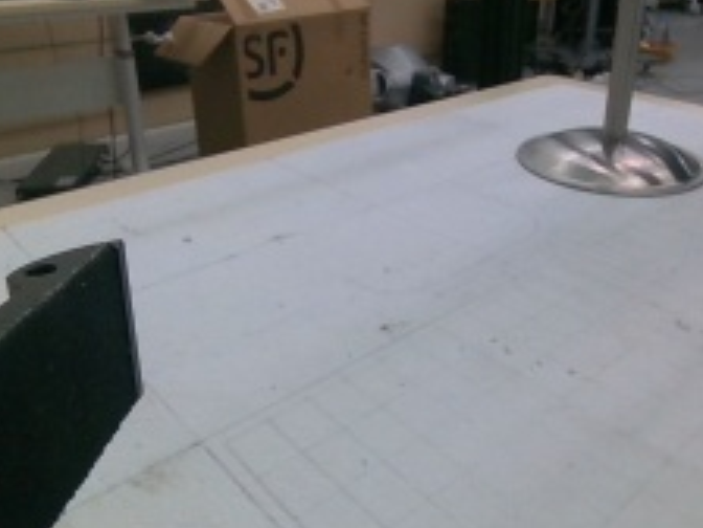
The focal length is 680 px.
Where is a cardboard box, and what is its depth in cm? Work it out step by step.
Location: (274, 51)
Opposite edges: (192, 74), (370, 34)
Size in pixels = √((370 − 192)² + (74 − 34)²) = 182 px
Real size ≈ 53.3 cm
Depth = focal length × real size ÷ size in pixels = 680 × 53.3 ÷ 182 = 199.1 cm
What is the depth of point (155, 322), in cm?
33.7
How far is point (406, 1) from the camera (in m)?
3.21
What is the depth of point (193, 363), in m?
0.31
